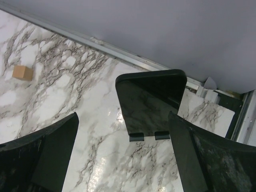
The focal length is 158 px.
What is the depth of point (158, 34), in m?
0.261
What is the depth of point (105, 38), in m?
0.353
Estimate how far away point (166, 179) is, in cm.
28.0
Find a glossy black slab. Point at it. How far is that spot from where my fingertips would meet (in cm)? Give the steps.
Where the fingertips would meet: pixel (122, 117), depth: about 14.9 cm
Glossy black slab: pixel (150, 102), depth: about 18.0 cm
Forward = object depth - fingertip depth = 18.0 - 14.9 = 3.1 cm
Right of the fingertips: about 3.0 cm
Down from the fingertips: about -1.3 cm
Distance = sqrt(forward^2 + right^2 + down^2) = sqrt(3.1^2 + 3.0^2 + (-1.3)^2) = 4.5 cm
